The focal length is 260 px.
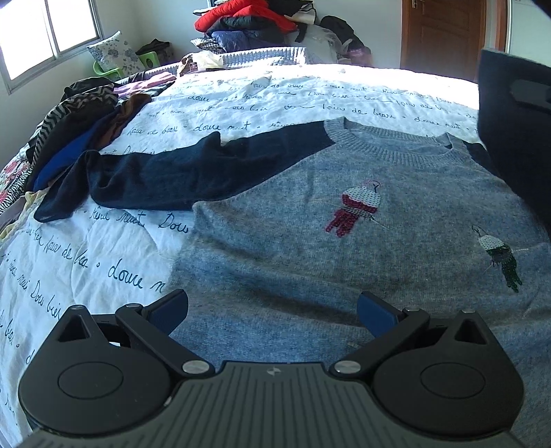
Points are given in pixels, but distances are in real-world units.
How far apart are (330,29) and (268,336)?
2323mm

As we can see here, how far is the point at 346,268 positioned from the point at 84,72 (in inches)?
97.69

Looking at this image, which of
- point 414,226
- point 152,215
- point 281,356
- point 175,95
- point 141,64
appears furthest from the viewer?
point 141,64

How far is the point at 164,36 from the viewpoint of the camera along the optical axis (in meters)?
1.998

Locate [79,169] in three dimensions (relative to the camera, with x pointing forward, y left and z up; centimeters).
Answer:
(29.5, 29.0, 8.3)

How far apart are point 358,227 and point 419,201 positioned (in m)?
0.075

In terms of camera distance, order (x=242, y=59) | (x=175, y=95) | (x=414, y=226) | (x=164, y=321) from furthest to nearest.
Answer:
(x=242, y=59) > (x=175, y=95) > (x=414, y=226) > (x=164, y=321)

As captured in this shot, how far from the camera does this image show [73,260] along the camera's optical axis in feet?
0.736

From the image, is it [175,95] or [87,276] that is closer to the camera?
[87,276]

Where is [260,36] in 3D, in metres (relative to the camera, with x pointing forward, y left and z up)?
(1.377, 0.095, 1.241)

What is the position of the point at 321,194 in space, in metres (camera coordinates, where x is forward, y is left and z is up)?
(0.243, -0.044, 0.028)

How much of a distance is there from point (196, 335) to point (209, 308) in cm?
2.0

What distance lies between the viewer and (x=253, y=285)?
182 millimetres

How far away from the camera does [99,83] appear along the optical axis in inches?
30.84

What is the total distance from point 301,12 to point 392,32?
2.960 ft

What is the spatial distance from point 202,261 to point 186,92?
0.540 meters

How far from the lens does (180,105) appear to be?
46.7 cm

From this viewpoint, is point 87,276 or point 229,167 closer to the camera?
point 87,276

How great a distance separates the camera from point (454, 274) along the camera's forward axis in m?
0.165

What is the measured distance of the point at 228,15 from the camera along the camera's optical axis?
1330 mm

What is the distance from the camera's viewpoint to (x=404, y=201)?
0.225 m

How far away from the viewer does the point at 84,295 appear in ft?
0.623

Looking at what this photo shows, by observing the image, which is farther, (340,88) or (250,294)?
(340,88)
